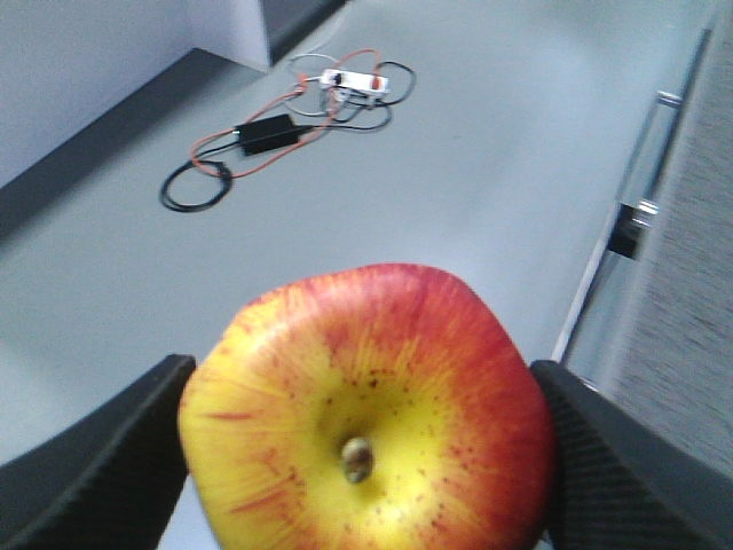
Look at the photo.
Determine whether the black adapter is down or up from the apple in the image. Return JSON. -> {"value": "up"}
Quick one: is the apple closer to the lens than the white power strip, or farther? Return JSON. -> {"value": "closer"}
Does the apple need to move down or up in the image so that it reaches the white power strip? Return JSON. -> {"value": "up"}
